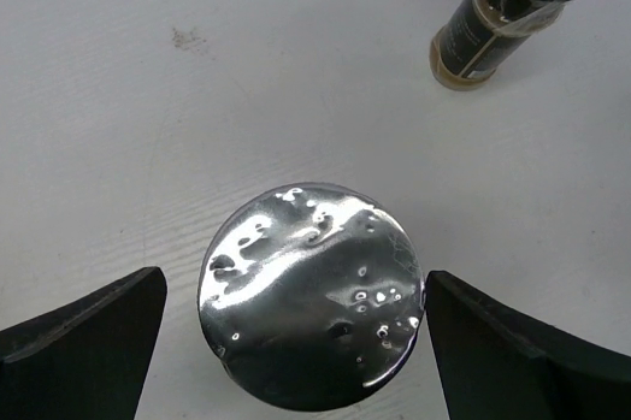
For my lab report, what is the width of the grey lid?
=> roughly 2.2 in
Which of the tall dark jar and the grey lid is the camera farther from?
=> My answer is the tall dark jar.
